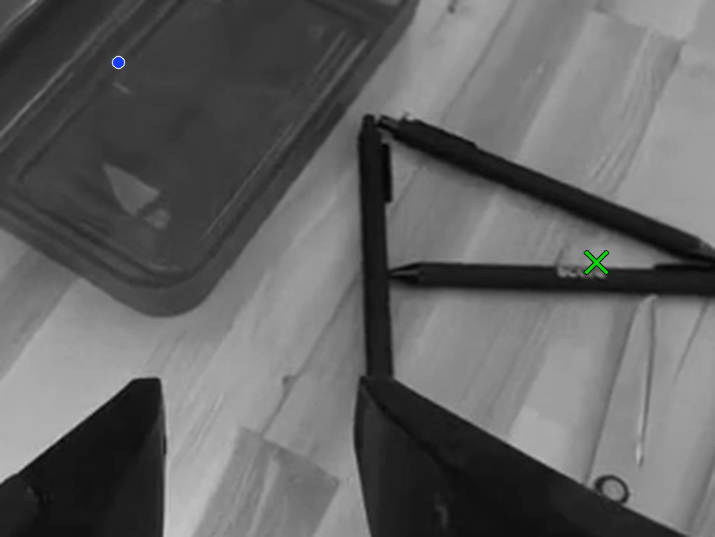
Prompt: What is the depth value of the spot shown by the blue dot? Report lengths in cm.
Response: Looks like 36.2 centimeters.

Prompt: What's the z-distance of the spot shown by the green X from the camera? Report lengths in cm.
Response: Close to 33.9 centimeters.

